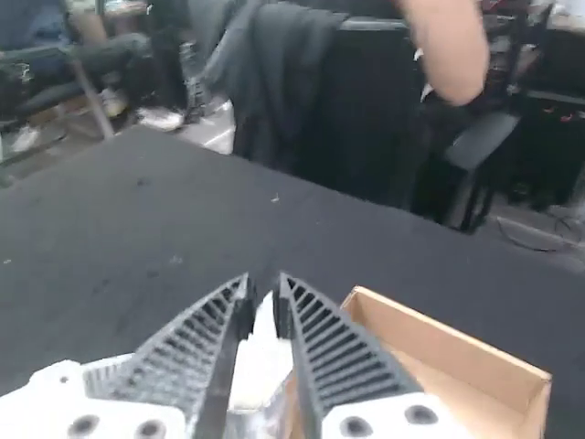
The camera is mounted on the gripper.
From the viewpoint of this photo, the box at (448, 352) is 324 millimetres away.
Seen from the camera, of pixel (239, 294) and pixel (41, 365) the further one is pixel (41, 365).
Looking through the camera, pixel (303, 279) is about 418 millimetres away.
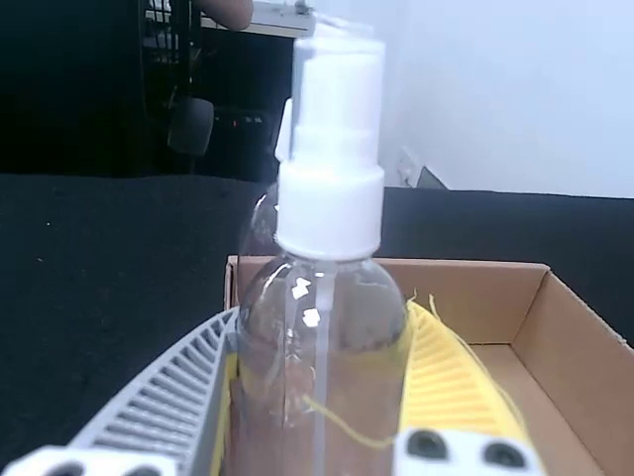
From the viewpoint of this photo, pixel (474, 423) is 85 millimetres away.
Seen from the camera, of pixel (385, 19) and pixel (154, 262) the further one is pixel (385, 19).
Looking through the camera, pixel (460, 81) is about 1125 millimetres away.
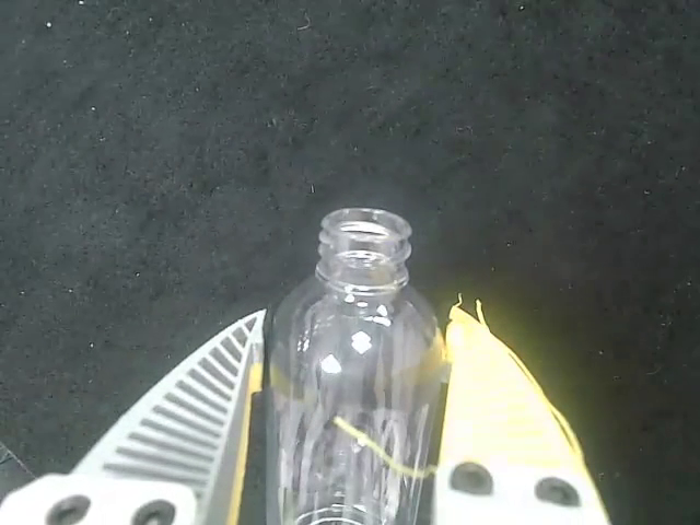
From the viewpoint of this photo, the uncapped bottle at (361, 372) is 110 millimetres away.
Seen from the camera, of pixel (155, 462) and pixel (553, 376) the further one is pixel (553, 376).
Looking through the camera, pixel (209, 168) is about 209 millimetres away.
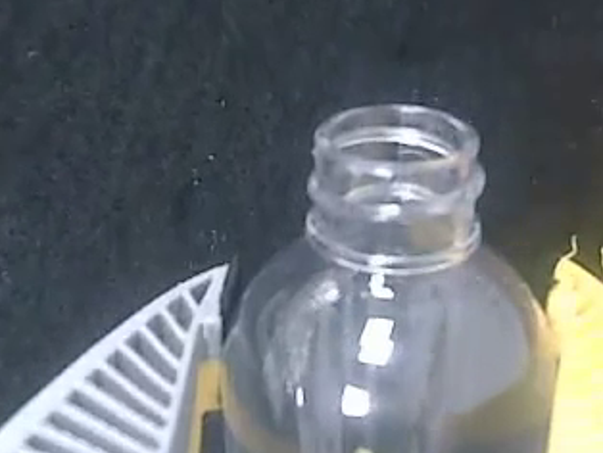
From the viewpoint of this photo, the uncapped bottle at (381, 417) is 106 millimetres away.
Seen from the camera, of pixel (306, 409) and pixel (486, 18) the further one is pixel (486, 18).
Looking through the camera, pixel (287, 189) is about 200 millimetres away.
